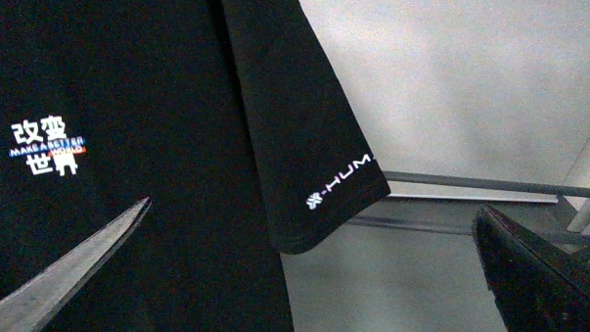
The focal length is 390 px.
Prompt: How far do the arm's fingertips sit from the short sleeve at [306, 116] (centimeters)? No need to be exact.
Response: Around 18 cm, I'd say.

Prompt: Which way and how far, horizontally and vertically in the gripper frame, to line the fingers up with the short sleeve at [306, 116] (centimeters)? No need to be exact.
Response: The gripper should go 1 cm right and 6 cm down.

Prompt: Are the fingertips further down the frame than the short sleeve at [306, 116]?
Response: Yes.

